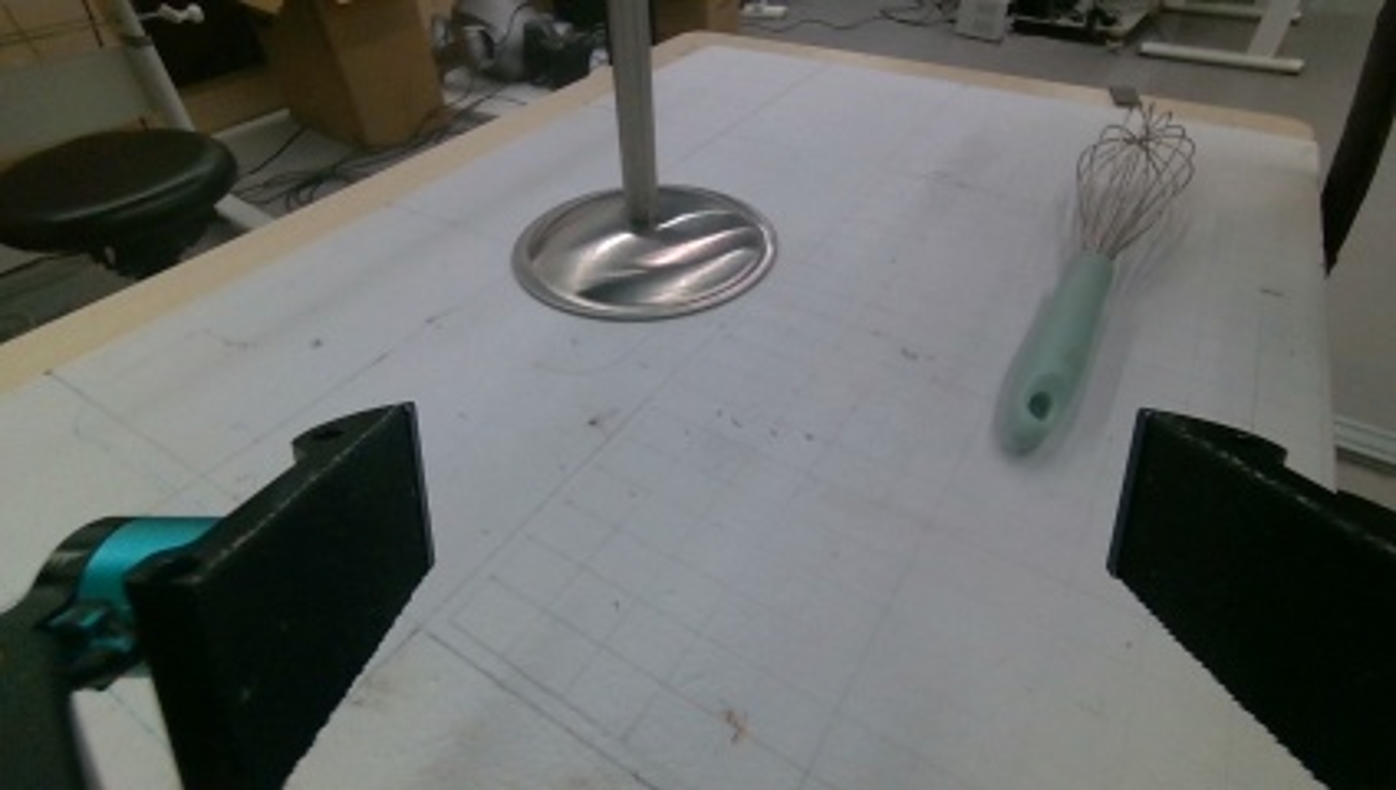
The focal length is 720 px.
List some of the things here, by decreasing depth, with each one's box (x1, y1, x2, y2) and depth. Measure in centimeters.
1. cardboard box: [181, 66, 286, 135], 208.4 cm
2. cardboard box: [244, 0, 444, 148], 190.9 cm
3. metal stand: [109, 0, 270, 230], 151.6 cm
4. black stool: [0, 128, 237, 276], 94.7 cm
5. green-handled whisk: [998, 105, 1195, 454], 47.6 cm
6. metal stand: [514, 0, 777, 319], 39.3 cm

